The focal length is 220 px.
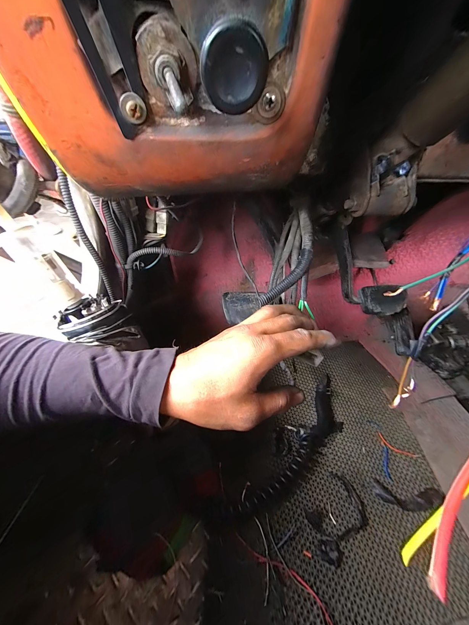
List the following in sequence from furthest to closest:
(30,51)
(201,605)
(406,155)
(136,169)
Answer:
1. (201,605)
2. (406,155)
3. (136,169)
4. (30,51)

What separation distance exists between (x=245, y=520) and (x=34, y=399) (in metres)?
0.317

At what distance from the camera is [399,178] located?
0.230m

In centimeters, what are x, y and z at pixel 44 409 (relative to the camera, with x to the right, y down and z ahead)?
(-14.9, 7.5, 17.5)

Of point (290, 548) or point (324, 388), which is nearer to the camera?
point (290, 548)

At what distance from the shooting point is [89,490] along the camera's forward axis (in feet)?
1.138

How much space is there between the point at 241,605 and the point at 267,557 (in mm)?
51

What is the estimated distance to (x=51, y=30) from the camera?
89mm

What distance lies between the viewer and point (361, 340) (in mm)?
564

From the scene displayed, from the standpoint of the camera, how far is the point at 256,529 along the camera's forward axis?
1.027 ft

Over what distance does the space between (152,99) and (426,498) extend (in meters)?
0.564

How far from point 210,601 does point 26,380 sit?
0.334 meters

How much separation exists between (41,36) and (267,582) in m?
0.506

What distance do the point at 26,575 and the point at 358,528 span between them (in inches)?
17.18

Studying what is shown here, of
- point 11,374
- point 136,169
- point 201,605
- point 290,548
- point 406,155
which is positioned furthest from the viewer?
point 290,548

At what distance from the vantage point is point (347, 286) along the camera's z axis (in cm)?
41.8

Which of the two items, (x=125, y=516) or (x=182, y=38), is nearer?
(x=182, y=38)

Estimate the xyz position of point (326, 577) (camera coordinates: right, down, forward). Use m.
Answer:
(0.116, 0.332, 0.286)

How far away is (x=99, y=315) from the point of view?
0.246m

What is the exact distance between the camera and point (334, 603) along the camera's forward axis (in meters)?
0.271

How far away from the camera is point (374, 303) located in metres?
0.405

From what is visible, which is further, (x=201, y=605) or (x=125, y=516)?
(x=125, y=516)

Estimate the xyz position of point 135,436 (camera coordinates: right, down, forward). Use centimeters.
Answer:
(-17.5, 21.7, 39.6)
